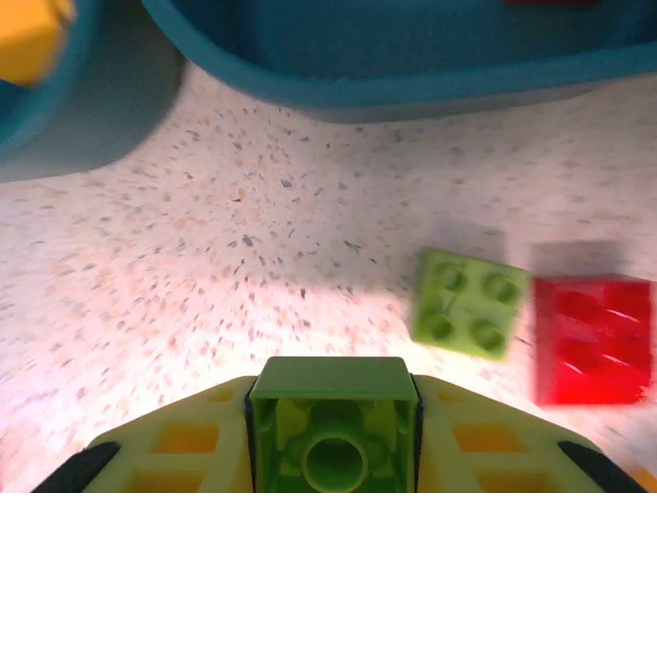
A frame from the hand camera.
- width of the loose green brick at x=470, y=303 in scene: 0.033 m
